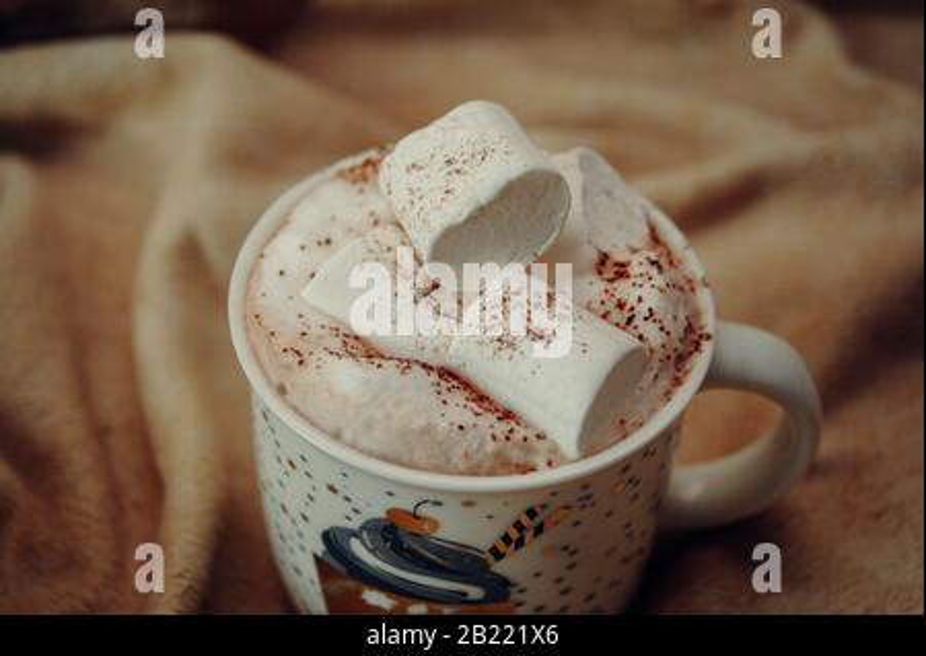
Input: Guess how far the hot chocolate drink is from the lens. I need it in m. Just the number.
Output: 0.324
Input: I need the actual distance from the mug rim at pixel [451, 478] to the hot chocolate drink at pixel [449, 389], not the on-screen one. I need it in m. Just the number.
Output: 0.017
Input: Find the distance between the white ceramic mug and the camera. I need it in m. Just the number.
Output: 0.327
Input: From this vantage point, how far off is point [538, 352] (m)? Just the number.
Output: 0.322
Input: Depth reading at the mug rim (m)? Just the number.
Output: 0.316
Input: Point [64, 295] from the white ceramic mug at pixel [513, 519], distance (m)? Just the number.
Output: 0.154
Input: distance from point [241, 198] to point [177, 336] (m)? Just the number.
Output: 0.042
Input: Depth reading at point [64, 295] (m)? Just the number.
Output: 0.432
